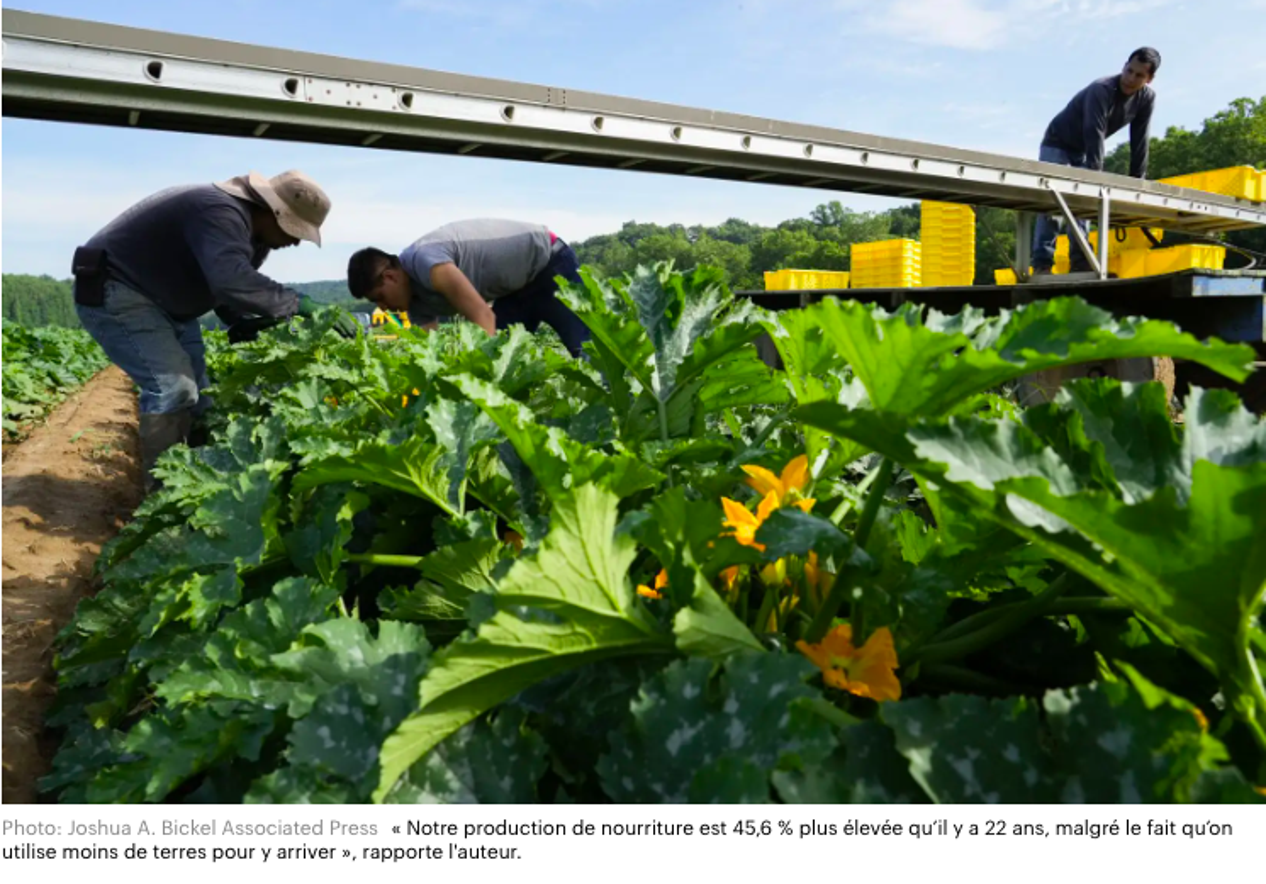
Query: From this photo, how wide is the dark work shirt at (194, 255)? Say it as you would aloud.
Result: forty-six centimetres
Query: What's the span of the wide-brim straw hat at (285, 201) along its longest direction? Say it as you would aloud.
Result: forty-one centimetres
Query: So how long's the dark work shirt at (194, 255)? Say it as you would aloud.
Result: sixty-nine centimetres
